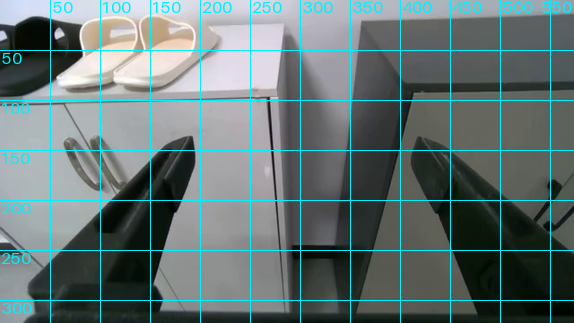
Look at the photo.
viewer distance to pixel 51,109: 394 millimeters
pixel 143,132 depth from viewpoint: 417 millimeters
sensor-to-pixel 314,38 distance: 646 millimeters
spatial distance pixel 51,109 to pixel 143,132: 120 millimeters
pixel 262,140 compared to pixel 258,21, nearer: pixel 262,140
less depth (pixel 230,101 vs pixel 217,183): pixel 230,101
